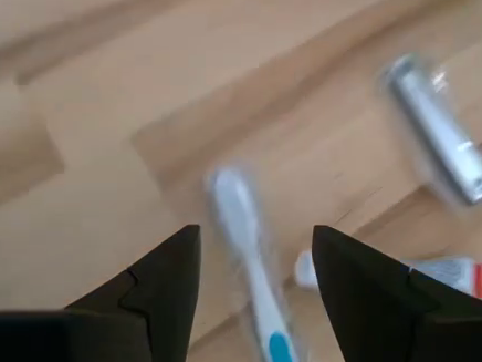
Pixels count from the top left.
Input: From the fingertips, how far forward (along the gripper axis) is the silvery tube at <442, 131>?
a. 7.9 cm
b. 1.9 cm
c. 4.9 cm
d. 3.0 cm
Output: a
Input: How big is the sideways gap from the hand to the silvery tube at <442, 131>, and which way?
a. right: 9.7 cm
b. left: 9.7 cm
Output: a
